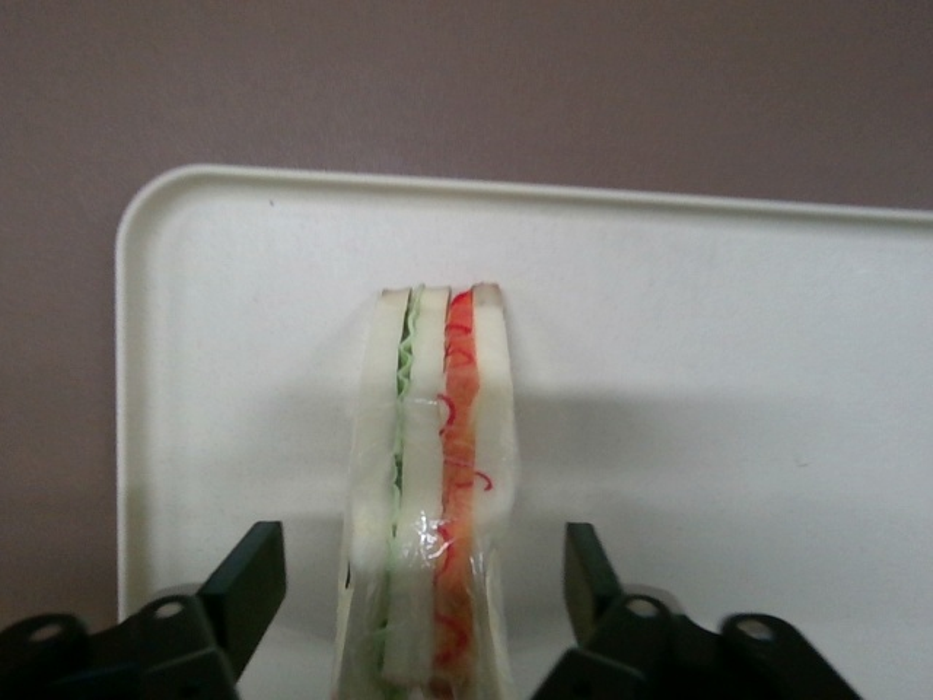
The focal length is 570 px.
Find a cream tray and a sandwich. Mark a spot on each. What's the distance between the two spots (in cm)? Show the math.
Cream tray: at (729, 352), depth ≈ 23.7 cm
Sandwich: at (439, 467), depth ≈ 16.6 cm
Offset across the image ≈ 12.3 cm
Depth offset = 23.7 - 16.6 = 7.1 cm
Total distance = √(offset across the image² + depth offset²) = √(12.3² + 7.1²) = 14.2 cm
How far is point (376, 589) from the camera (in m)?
0.14
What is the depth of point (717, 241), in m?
0.23
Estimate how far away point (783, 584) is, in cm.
24.7
